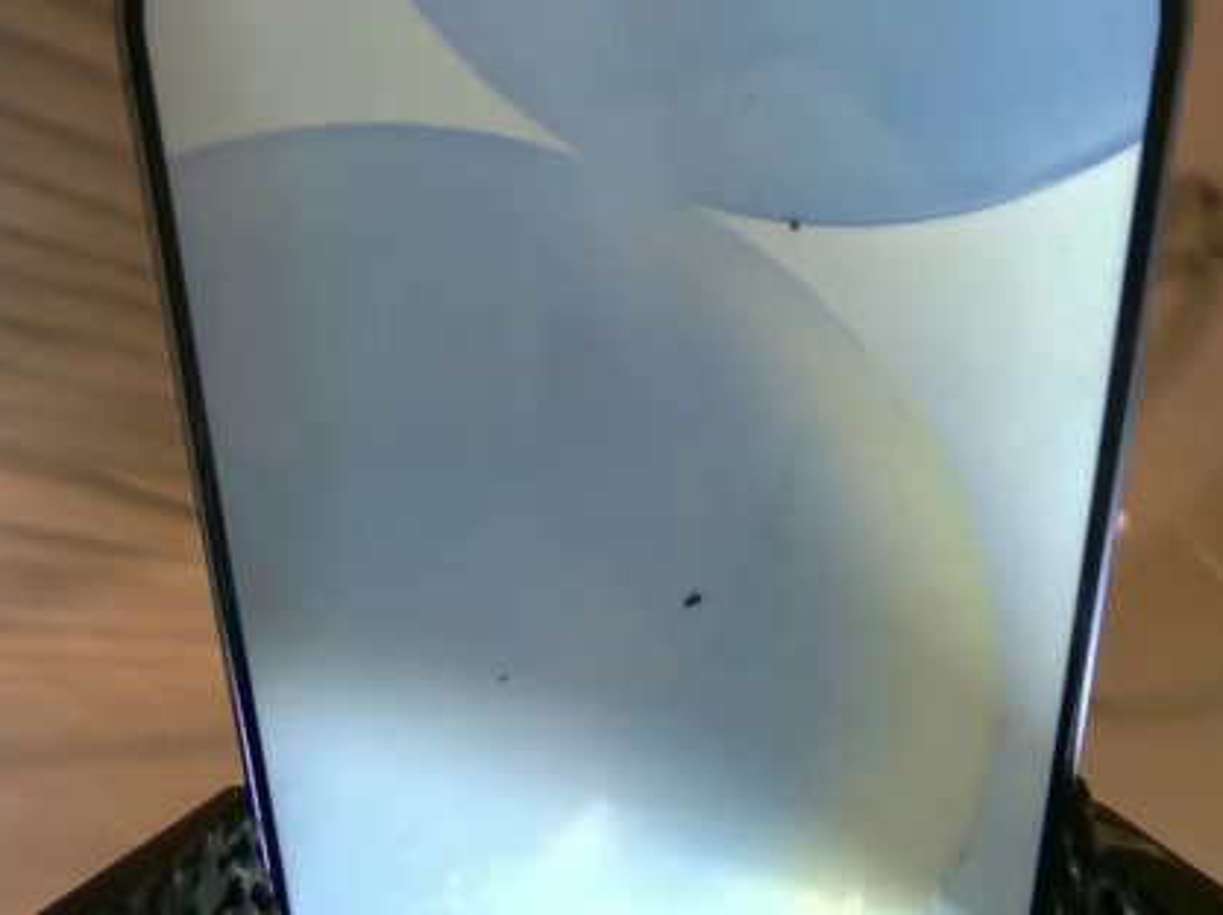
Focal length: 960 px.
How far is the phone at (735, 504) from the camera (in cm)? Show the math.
Actual span ≈ 7.4 cm
Edge pixels: (200, 504), (1113, 504)
Span in the image = 1113 - 200 = 913 px
Depth = focal length × actual span / span in the image = 960 × 7.4 / 913 = 7.8 cm
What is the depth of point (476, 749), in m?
0.083
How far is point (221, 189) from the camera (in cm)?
6.9
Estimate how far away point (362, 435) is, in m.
0.075
